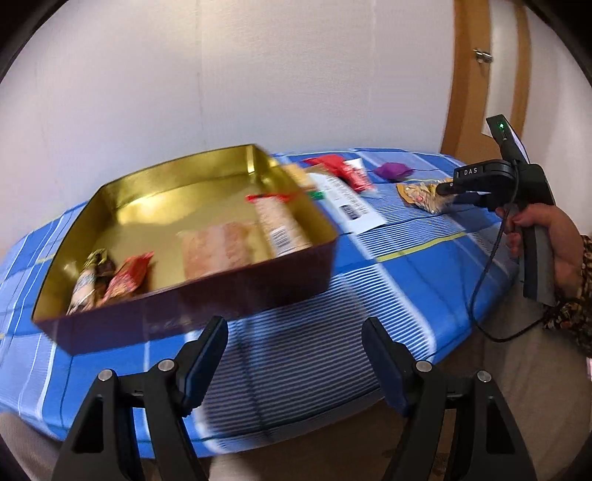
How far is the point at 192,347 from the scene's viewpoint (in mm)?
82

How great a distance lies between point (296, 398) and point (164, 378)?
89 mm

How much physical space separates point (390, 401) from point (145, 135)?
0.534m

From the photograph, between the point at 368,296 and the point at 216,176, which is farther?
the point at 216,176

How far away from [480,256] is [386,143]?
0.473m

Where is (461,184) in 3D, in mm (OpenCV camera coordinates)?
(199, -87, 205)

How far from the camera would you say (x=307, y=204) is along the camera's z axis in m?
0.198

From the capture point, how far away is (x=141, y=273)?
0.182 m

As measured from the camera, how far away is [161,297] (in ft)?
0.396

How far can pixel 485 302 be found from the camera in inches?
6.70

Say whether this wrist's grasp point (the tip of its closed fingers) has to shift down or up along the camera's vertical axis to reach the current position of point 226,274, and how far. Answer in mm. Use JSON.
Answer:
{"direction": "up", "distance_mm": 25}

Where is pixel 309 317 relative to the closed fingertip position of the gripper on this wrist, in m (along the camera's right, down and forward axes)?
(0.012, 0.010, 0.037)

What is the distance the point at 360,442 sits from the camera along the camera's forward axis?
16.58 inches

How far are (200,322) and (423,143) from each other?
794mm

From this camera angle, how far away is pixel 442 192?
0.865 ft

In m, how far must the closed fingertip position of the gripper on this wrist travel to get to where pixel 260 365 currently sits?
0.044

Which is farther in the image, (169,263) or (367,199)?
(367,199)

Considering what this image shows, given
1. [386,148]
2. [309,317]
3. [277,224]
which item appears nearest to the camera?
[309,317]

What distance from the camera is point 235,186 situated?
326 mm

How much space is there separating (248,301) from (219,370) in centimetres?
5.3

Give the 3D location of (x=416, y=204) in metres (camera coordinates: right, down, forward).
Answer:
(0.181, -0.079, 0.294)

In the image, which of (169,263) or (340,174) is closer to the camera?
(169,263)

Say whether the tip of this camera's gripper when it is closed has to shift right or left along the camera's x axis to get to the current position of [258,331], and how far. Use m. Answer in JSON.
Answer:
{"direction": "left", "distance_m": 0.026}

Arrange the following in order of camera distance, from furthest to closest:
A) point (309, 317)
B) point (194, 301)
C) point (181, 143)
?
point (181, 143) → point (309, 317) → point (194, 301)

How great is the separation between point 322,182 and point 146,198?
0.290 metres

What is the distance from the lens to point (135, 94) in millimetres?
276

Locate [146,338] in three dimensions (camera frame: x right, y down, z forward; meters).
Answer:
(-0.114, 0.062, 0.140)
